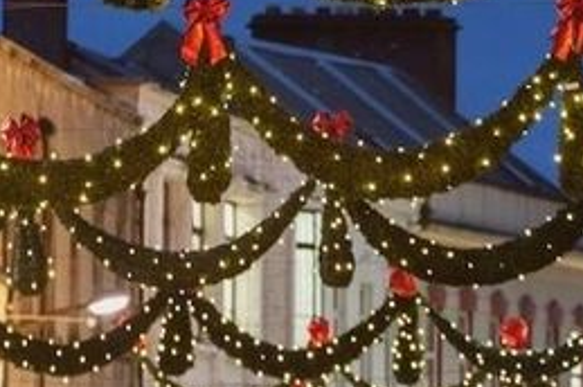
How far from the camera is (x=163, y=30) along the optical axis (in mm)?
77810

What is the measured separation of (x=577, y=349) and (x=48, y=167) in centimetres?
1325

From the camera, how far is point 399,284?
3930 cm

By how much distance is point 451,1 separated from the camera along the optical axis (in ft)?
72.1

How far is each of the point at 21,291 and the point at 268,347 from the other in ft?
7.27

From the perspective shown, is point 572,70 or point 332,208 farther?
point 332,208

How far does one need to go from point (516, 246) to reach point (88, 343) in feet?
19.2

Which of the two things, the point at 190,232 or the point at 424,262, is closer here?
the point at 424,262

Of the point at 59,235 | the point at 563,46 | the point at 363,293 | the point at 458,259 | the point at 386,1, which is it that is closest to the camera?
the point at 386,1

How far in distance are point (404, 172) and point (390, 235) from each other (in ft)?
18.7

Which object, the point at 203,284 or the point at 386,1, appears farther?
the point at 203,284

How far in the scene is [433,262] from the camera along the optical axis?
3232 centimetres

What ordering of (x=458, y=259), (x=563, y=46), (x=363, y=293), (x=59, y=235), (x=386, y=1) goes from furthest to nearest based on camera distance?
(x=363, y=293) > (x=59, y=235) > (x=458, y=259) > (x=563, y=46) > (x=386, y=1)

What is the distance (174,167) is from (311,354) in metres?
31.6

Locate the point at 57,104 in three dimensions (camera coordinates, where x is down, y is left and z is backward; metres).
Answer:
(-1.17, 3.08, -62.97)

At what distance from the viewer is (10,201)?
28626mm

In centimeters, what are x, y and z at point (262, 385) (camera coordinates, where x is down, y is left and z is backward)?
(292, 44, -7265)

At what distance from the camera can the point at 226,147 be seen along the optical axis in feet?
91.8

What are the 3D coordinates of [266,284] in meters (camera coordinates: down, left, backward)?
(1.38, 0.37, -72.55)

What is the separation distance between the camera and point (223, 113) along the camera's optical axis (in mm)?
27738

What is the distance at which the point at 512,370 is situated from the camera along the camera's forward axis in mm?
40798

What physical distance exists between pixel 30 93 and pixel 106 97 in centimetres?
487

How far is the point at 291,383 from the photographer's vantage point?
41389 millimetres
